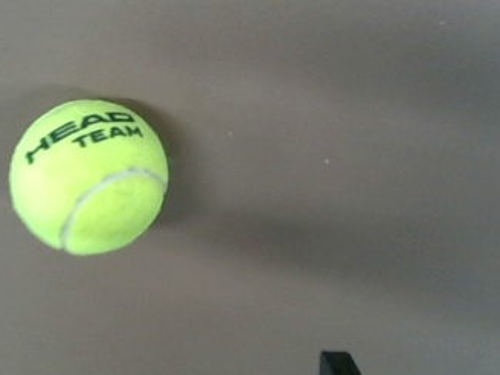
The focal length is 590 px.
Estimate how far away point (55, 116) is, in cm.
23.9
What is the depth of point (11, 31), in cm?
26.7
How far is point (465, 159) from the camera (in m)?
0.27
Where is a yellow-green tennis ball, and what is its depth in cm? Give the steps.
Pixel: (89, 168)
Edge pixels: (9, 176), (166, 176)
Span in pixels = 166 - 9 = 157 px
Real span ≈ 6.3 cm
Distance = focal length × real span / span in pixels = 590 × 6.3 / 157 = 23.7 cm
